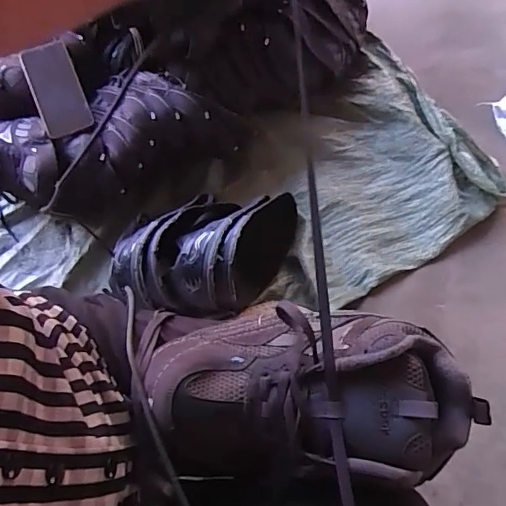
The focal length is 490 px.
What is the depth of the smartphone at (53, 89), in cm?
80.1
